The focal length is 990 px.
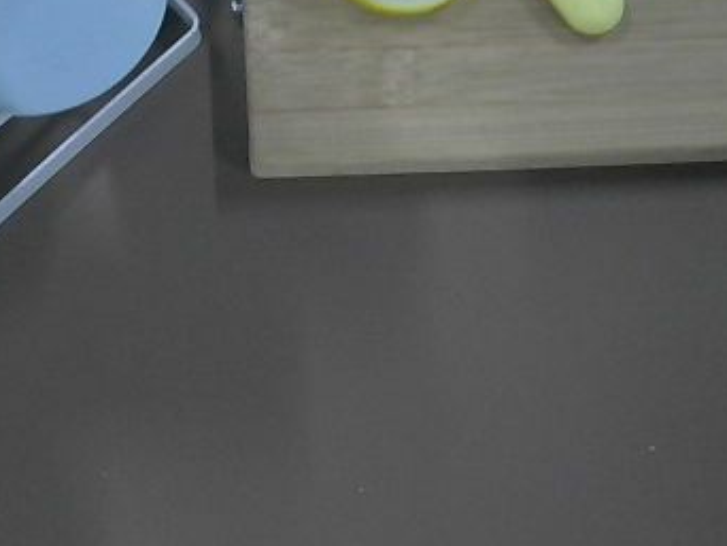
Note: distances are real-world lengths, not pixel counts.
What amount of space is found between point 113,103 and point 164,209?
0.136ft

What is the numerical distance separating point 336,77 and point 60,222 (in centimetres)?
11.1

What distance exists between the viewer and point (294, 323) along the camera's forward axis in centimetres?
34.9

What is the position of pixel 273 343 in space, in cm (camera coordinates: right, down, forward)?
(-3.2, 2.5, 34.8)

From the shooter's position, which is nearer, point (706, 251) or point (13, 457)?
point (13, 457)

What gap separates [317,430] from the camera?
1.132ft

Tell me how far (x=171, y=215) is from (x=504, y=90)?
0.126m

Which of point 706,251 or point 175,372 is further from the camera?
point 706,251

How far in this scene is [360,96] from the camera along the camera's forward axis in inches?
13.73

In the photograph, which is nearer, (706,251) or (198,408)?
(198,408)

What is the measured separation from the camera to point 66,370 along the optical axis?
1.115ft

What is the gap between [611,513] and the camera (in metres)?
0.350

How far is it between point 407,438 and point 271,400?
0.162 ft

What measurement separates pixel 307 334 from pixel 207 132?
0.269ft

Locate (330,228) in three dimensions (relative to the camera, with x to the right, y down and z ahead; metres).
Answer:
(-0.012, -0.016, 0.356)

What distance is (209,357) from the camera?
0.345 meters

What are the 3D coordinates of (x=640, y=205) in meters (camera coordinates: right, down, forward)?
(0.100, -0.025, 0.367)

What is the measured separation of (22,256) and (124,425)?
0.233ft

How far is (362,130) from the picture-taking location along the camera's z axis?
1.138 feet

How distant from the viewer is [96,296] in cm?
34.5

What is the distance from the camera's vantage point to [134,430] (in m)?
0.339
